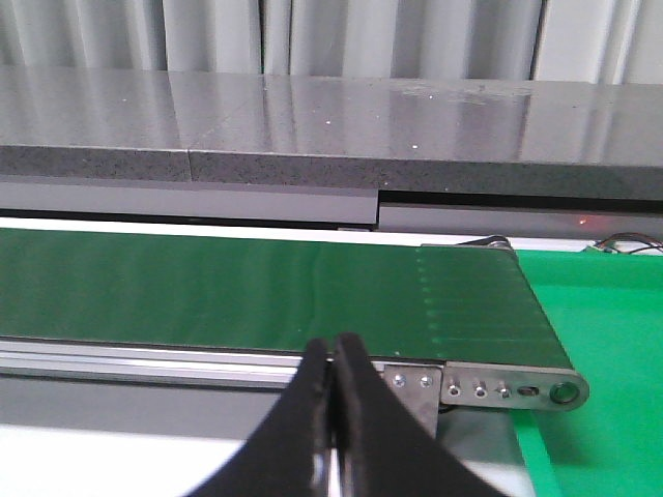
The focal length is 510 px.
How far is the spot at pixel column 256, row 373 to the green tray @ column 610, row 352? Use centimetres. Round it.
29 centimeters

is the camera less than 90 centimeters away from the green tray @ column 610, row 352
yes

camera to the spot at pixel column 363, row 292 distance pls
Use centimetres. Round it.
36 centimeters

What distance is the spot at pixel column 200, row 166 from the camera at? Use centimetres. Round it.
59 centimeters

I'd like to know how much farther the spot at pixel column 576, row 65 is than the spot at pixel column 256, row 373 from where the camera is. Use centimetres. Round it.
78 centimeters

